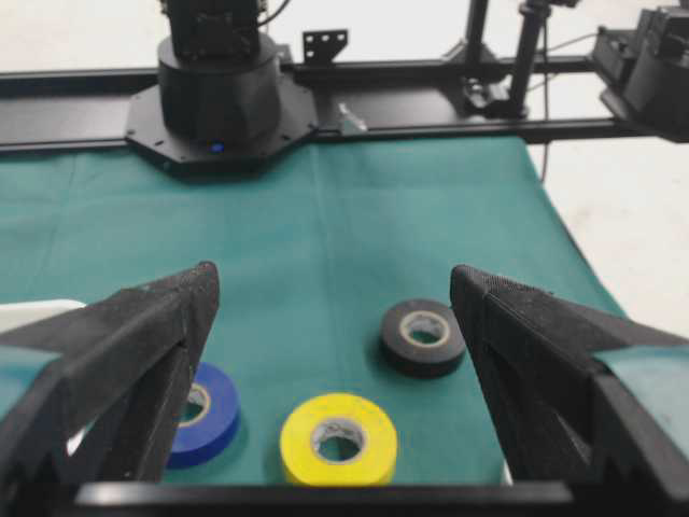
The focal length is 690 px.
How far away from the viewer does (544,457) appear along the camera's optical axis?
0.125 metres

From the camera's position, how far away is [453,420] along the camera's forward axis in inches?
18.80

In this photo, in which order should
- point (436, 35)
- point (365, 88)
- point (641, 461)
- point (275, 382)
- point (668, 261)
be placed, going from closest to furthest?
point (641, 461), point (275, 382), point (365, 88), point (668, 261), point (436, 35)

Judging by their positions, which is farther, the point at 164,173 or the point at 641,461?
the point at 164,173

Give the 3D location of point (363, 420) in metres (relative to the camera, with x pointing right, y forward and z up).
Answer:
(0.018, 0.453, -0.111)

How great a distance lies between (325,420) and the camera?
0.453 meters

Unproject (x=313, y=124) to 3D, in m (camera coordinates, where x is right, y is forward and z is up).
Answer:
(-0.024, 0.757, 0.142)

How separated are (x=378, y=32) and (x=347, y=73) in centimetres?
149.0

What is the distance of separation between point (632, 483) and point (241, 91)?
64.7cm

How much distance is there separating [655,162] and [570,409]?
2462mm

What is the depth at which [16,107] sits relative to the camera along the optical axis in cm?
81.1

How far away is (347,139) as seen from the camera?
2.530ft

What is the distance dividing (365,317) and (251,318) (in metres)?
0.092

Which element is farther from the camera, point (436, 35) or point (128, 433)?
point (436, 35)

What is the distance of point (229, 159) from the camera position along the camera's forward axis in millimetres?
695

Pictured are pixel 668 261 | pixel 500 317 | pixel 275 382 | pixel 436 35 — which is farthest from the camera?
pixel 436 35

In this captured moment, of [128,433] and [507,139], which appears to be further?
[507,139]

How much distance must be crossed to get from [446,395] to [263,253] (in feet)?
0.698

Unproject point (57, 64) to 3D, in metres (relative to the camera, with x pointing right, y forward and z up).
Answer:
(-0.963, 2.367, 0.654)

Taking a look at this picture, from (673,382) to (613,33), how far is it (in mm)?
968

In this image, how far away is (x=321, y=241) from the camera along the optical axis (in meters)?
0.628

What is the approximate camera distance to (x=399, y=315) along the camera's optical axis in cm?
53.5

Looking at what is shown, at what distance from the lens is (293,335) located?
53.7 cm
